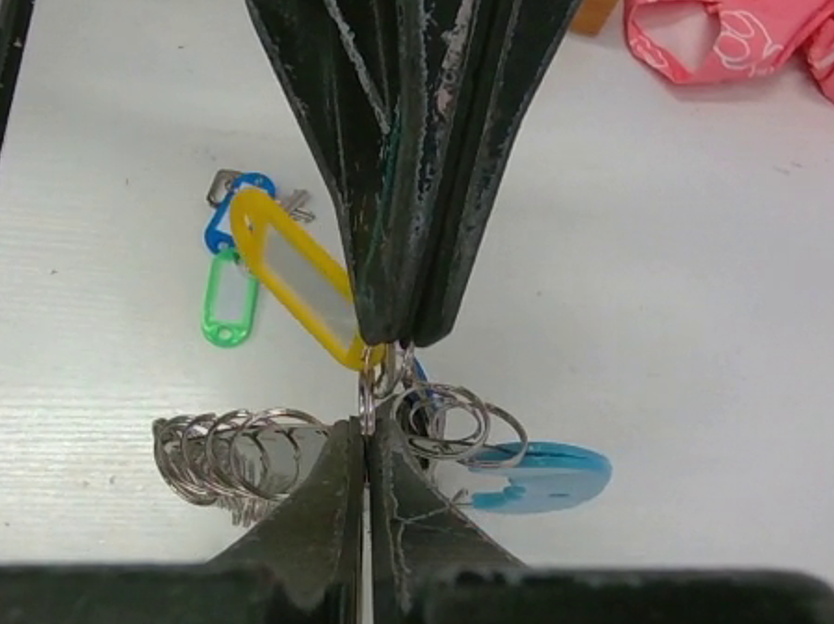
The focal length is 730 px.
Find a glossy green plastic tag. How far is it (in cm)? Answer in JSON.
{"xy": [233, 288], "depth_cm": 33.6}
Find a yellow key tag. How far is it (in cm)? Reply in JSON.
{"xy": [301, 273], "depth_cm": 34.9}
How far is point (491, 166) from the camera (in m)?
0.114
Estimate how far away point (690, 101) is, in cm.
45.5
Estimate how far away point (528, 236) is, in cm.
38.6
